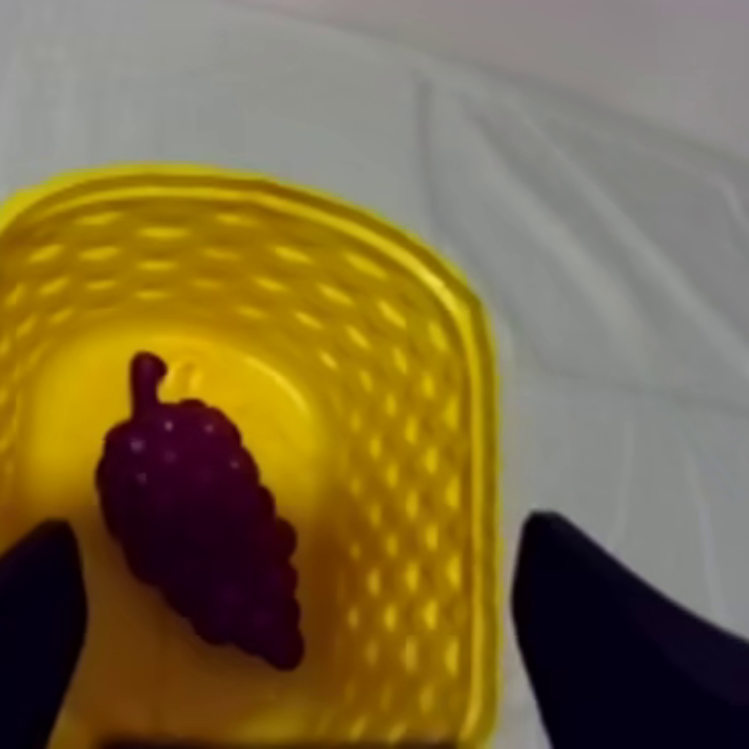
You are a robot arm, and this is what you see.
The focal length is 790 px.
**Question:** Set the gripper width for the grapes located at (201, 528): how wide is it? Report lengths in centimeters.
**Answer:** 7 centimeters.

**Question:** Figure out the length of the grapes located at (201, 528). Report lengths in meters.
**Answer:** 0.13 meters.

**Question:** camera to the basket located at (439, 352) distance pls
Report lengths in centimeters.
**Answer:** 31 centimeters.

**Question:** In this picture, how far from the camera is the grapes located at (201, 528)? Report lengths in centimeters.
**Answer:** 31 centimeters.

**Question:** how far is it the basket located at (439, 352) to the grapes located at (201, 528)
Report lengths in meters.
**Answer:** 0.12 meters.

